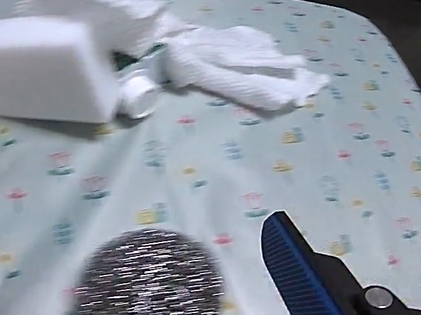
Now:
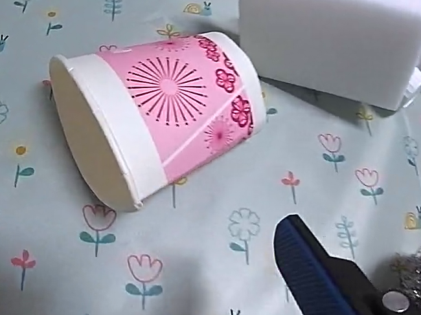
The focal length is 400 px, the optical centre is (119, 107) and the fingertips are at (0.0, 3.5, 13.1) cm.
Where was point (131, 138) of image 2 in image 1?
out of view
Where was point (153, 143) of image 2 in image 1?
out of view
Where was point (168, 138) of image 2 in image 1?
out of view
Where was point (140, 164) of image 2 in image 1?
out of view
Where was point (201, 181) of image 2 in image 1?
out of view
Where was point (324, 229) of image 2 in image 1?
[42, 231]
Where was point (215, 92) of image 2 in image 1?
out of view
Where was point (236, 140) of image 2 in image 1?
out of view
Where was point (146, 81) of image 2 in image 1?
out of view
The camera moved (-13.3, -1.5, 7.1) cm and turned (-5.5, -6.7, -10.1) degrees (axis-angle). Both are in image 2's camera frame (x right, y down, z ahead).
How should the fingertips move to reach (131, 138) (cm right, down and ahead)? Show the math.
Same point in image 1: out of view, so can't triangulate
Estimated depth ≈ 14.5 cm
Right of the camera = (x − centre x) × depth ÷ focal length = (131 − 119) × 14.5 ÷ 400 = 0.4 cm
Down from the camera = (y − centre y) × depth ÷ focal length = (138 − 107) × 14.5 ÷ 400 = 1.1 cm
Offset = (right, down, depth) − fingertips = (0.4, 1.1, 14.5) − (0.0, 3.5, 13.1) = (0.4, -2.4, 1.4) cm
Between the fingers? no
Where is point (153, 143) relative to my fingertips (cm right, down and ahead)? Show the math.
Same point in image 1: out of view, so can't triangulate
Estimated depth ≈ 14.8 cm
Right of the camera = (x − centre x) × depth ÷ focal length = (153 − 119) × 14.8 ÷ 400 = 1.3 cm
Down from the camera = (y − centre y) × depth ÷ focal length = (143 − 107) × 14.8 ÷ 400 = 1.3 cm
Offset = (right, down, depth) − fingertips = (1.3, 1.3, 14.8) − (0.0, 3.5, 13.1) = (1.3, -2.2, 1.7) cm
Between the fingers? no
